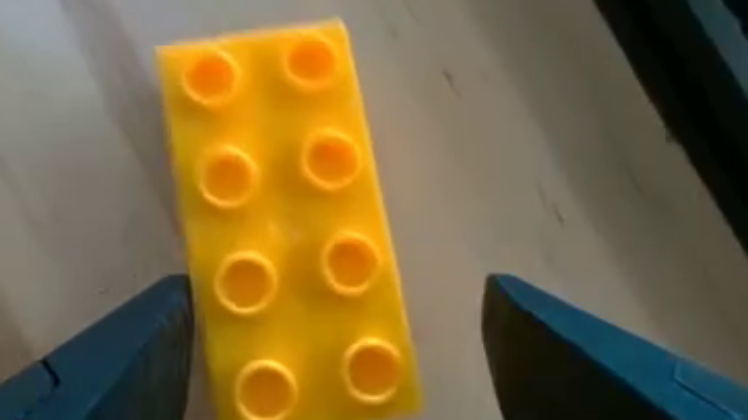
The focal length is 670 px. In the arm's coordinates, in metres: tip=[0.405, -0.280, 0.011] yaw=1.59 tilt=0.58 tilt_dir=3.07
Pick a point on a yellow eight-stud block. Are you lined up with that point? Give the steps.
Yellow eight-stud block: pixel (290, 228)
Where the gripper would land: (345, 302)
Offset right in the picture: about -0.010 m
Offset up in the picture: about 0.010 m
Picture right, in the arm's axes = (cos(yaw), sin(yaw)) = (cos(1.59), sin(1.59)) = (-0.019, 1.000)
Picture up, in the arm's axes = (-sin(yaw), cos(yaw)) = (-1.000, -0.019)
Move = offset right * picture right + offset up * picture up = -0.010 * (-0.019, 1.000) + 0.010 * (-1.000, -0.019) = (-0.010, -0.010) m
New position = tip + move = (0.405, -0.280) + (-0.010, -0.010) = (0.395, -0.290) m
Distance to move = sqrt((-0.010)^2 + (-0.010)^2) = 0.014 m
Lined up (within 0.02 m)? 0.014 < 0.02, so yes
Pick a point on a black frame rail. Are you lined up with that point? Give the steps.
Black frame rail: pixel (701, 1)
Where the gripper would land: (345, 302)
Offset right in the picture: about 0.069 m
Offset up in the picture: about 0.056 m
Picture right, in the arm's axes = (cos(yaw), sin(yaw)) = (cos(1.59), sin(1.59)) = (-0.019, 1.000)
Picture up, in the arm's axes = (-sin(yaw), cos(yaw)) = (-1.000, -0.019)
Move = offset right * picture right + offset up * picture up = 0.069 * (-0.019, 1.000) + 0.056 * (-1.000, -0.019) = (-0.057, 0.068) m
New position = tip + move = (0.405, -0.280) + (-0.057, 0.068) = (0.348, -0.212) m
Distance to move = sqrt((-0.057)^2 + 0.068^2) = 0.089 m
Lined up (within 0.02 m)? 0.089 >= 0.02, so no
